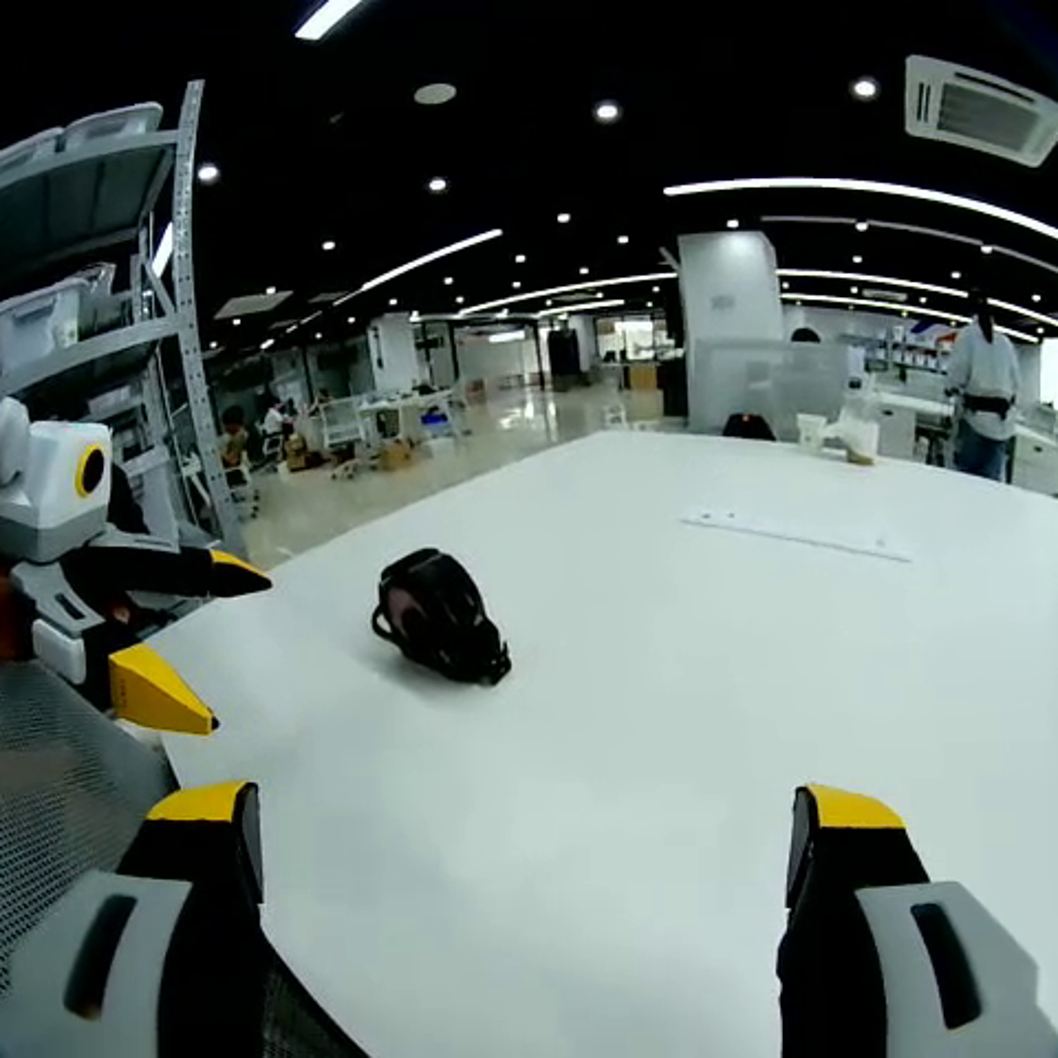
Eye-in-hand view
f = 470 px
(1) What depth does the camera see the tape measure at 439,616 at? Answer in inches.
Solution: The camera is 12.3 inches from the tape measure at 439,616.
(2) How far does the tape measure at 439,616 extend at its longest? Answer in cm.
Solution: I'd put the tape measure at 439,616 at 11.5 centimetres.
